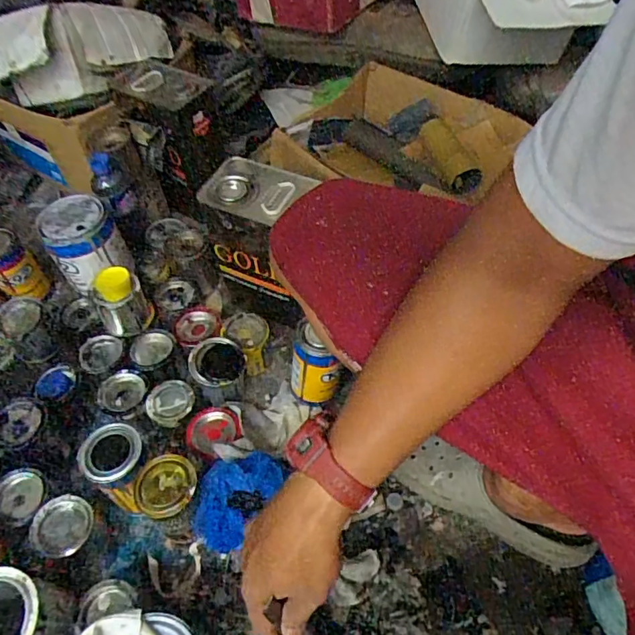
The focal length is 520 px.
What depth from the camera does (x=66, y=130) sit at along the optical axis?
90.0 centimetres

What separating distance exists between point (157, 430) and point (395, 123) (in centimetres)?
70.2

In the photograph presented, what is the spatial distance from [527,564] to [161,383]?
1.784 feet

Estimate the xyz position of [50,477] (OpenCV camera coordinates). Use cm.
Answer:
(-34.8, 20.8, 67.8)

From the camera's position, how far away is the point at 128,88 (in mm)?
873

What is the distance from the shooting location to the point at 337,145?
1003mm

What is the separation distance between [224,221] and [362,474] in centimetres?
45.1

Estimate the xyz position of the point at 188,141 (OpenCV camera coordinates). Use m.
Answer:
(-0.225, -0.307, 0.908)

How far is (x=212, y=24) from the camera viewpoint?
1.065 meters

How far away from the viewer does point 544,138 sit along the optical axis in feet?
0.934

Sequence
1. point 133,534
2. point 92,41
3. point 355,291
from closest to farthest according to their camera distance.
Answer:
point 355,291 → point 133,534 → point 92,41

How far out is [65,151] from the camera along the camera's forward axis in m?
0.944

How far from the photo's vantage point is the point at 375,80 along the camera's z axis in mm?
986

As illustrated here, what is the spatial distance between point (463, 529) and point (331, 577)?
0.358 metres

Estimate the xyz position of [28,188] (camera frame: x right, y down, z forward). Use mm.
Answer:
(-587, -262, 1057)

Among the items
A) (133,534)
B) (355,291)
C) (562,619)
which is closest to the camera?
(355,291)

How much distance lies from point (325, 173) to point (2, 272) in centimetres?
54.6

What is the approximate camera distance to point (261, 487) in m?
0.633

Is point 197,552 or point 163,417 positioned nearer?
point 197,552

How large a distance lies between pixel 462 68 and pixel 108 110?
0.622 metres

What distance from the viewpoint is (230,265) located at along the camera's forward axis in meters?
0.806

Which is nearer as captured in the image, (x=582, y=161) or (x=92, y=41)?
(x=582, y=161)
